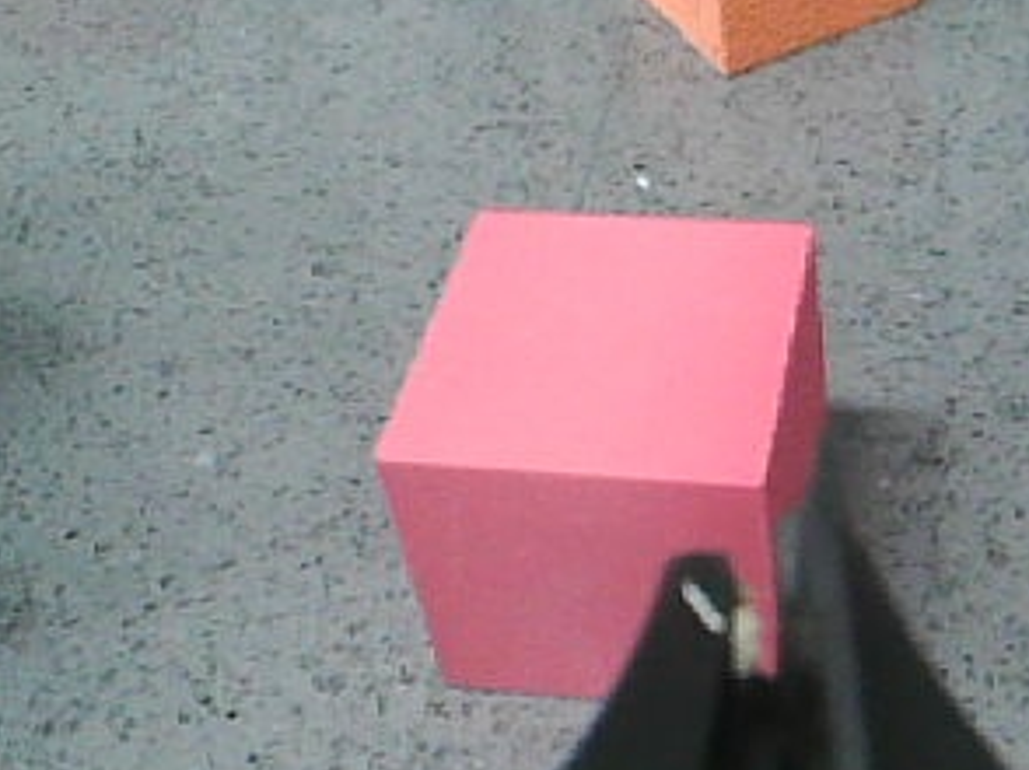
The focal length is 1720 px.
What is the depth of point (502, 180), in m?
0.41
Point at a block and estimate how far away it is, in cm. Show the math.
Position in the image: (614, 404)
Endpoints: (590, 696), (608, 220)
Size in pixels = √((608 − 590)² + (696 − 220)²) = 476 px
Real size ≈ 8.2 cm
Distance from the camera = focal length × real size / size in pixels = 1720 × 8.2 / 476 = 29.6 cm
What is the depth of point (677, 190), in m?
0.41
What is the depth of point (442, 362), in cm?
28.2
